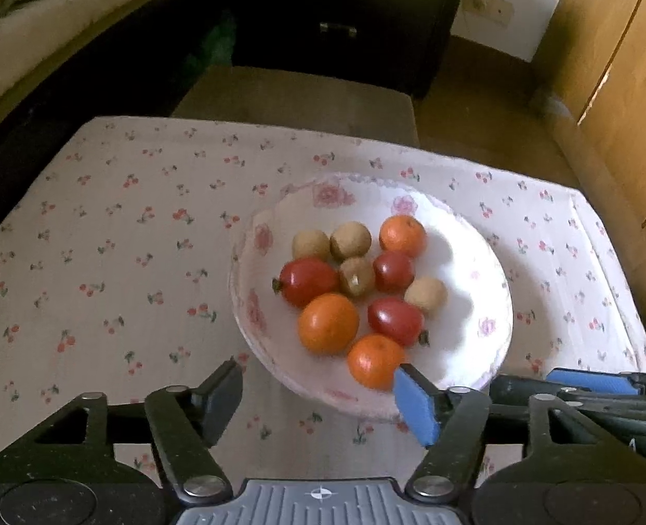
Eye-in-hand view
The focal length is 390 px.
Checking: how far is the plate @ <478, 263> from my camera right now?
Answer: approximately 26.8 centimeters
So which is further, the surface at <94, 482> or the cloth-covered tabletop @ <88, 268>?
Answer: the cloth-covered tabletop @ <88, 268>
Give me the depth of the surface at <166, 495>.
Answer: approximately 5.5 centimeters
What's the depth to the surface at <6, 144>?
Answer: approximately 24.5 centimeters
